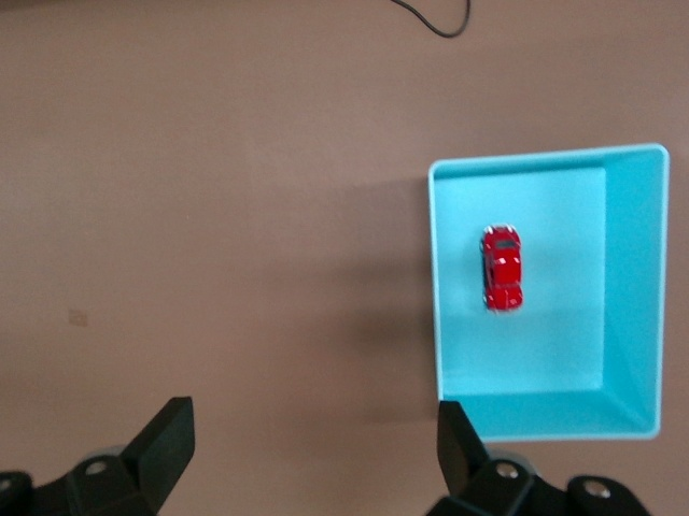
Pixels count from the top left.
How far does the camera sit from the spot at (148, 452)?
11.6cm

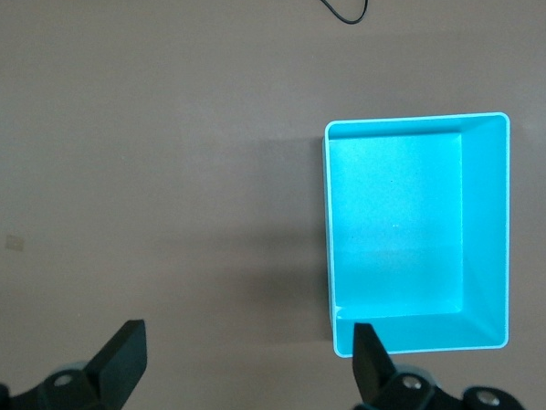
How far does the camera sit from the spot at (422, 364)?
59.0cm

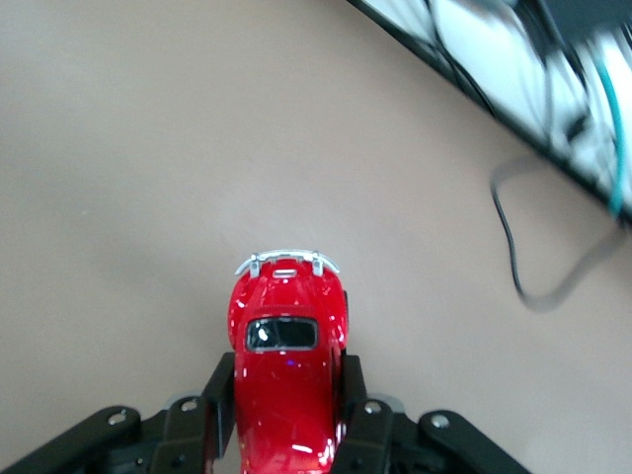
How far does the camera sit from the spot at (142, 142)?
35.3cm

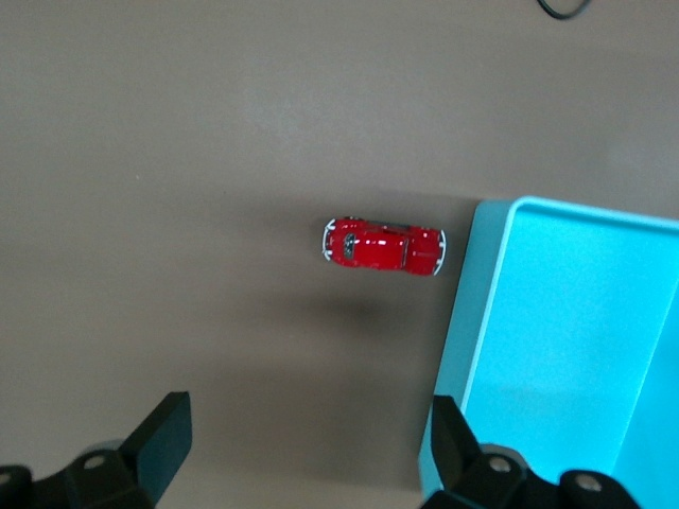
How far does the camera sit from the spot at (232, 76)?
37.4cm

